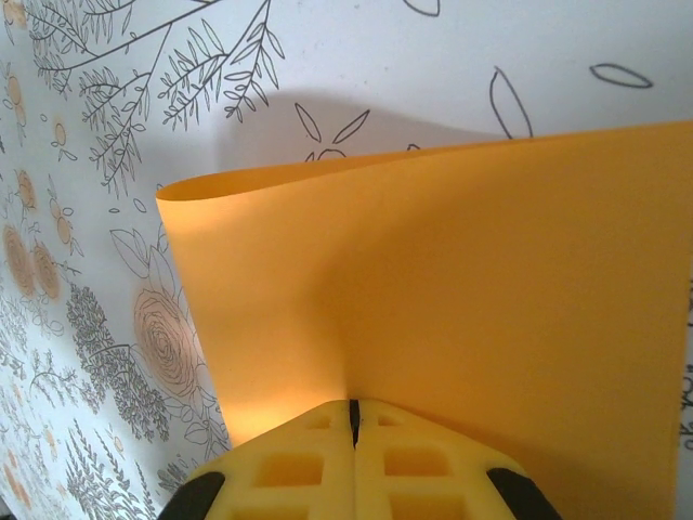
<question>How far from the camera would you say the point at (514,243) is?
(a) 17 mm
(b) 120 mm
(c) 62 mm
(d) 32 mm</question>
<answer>c</answer>
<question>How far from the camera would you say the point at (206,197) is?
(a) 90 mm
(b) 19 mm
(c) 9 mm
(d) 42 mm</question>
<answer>a</answer>
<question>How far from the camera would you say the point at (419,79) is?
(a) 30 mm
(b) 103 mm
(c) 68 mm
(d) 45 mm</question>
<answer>c</answer>
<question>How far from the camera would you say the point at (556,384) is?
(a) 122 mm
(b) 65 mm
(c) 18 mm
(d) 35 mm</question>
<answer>b</answer>
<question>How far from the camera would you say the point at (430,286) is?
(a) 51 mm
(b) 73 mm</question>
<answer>b</answer>
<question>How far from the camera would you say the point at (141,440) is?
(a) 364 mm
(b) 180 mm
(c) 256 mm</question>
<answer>b</answer>
